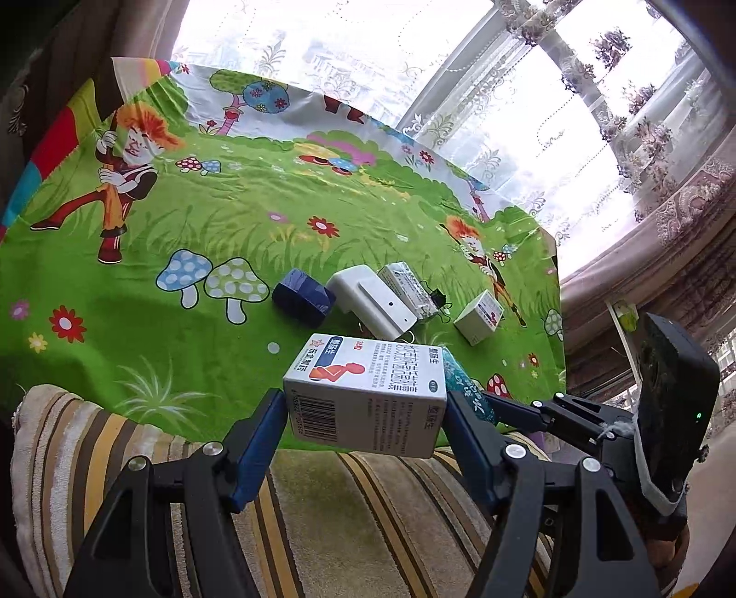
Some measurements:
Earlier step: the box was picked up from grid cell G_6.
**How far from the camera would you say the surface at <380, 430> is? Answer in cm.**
11.3 cm

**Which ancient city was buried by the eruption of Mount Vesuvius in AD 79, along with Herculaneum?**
Pompeii

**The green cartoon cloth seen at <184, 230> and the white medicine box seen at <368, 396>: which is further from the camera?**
the green cartoon cloth

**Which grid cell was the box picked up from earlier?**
The box was picked up from grid cell G_6.

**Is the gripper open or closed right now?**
Partly open, around a box

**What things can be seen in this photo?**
Gripper, small boxes, white plastic device, cartoon cloth, striped cushion, curtains, window

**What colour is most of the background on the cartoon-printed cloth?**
Green

